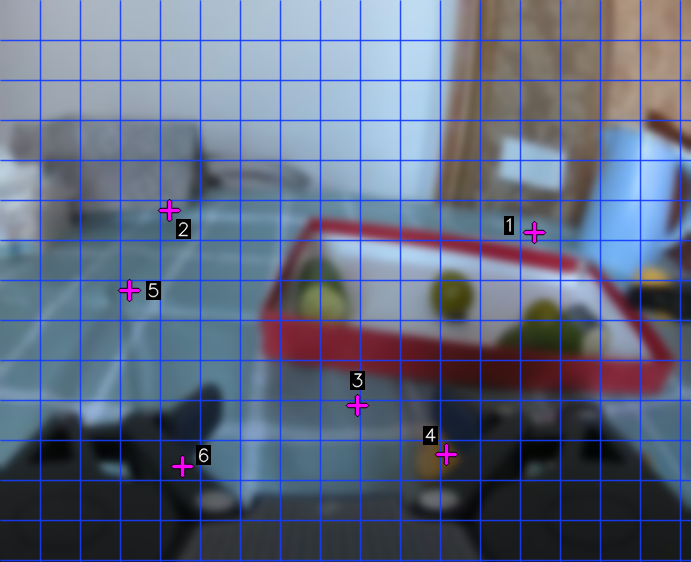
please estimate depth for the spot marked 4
154 millimeters or so.
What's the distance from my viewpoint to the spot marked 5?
The spot marked 5 sits about 273 millimeters away.
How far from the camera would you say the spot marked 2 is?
It's about 447 millimeters away.
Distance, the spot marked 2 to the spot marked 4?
434 millimeters
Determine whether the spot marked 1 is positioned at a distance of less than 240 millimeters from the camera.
no
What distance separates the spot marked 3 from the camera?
About 201 millimeters.
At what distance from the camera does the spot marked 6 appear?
Maybe 67 millimeters.
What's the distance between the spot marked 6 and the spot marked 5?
Roughly 251 millimeters.
